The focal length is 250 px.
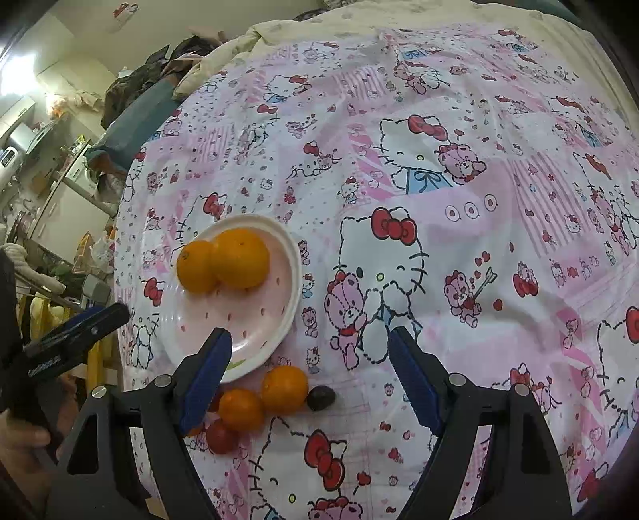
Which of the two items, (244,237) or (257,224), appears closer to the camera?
(244,237)

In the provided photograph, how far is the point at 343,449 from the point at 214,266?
21.2cm

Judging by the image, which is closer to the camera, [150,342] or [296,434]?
[296,434]

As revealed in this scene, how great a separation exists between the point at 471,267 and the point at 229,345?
0.196m

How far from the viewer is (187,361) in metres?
0.084

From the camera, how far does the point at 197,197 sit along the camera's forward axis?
1.224ft

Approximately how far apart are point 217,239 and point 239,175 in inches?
5.81

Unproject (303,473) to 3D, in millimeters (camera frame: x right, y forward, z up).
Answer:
(-5, 155, -175)

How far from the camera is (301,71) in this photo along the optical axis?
1.438 ft

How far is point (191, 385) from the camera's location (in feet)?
0.233

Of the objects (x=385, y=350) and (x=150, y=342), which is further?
(x=150, y=342)

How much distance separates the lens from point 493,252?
168mm

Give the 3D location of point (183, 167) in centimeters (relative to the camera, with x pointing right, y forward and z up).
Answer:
(-25.0, 41.3, 19.5)

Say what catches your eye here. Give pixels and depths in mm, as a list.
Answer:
- dark fruit (320,397): 177 mm
- cartoon-printed cloth (459,248): 186 mm

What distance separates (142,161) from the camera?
0.406 metres

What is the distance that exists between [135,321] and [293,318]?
0.258 meters

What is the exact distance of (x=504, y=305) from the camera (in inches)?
5.99

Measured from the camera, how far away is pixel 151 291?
0.301 m
